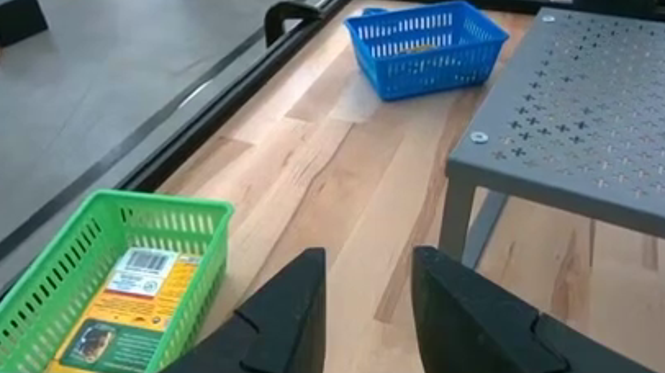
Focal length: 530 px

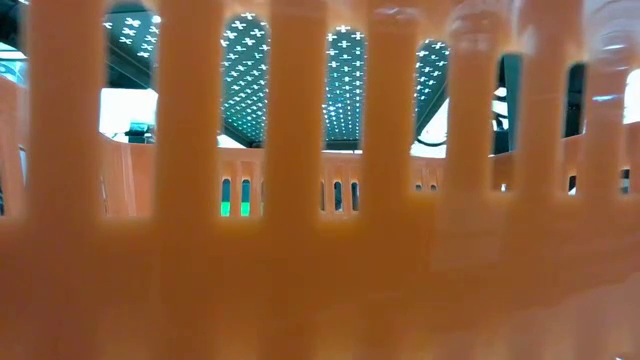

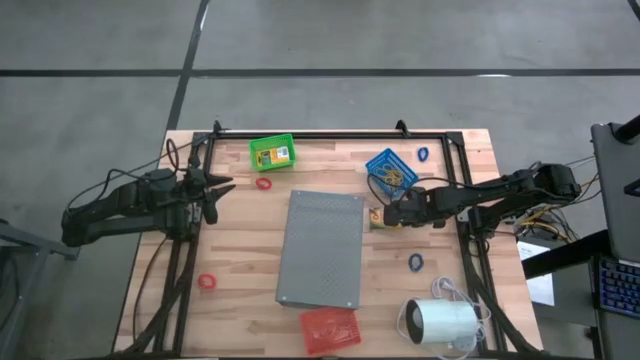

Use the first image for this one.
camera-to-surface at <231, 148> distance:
52.3 centimetres
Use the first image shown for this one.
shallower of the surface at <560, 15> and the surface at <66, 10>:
the surface at <560, 15>
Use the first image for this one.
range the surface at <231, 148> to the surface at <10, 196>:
167.3 centimetres
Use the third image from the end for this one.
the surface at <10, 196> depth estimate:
183.5 centimetres
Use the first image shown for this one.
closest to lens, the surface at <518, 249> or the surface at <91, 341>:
the surface at <91, 341>
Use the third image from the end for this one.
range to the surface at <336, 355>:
34.2 centimetres
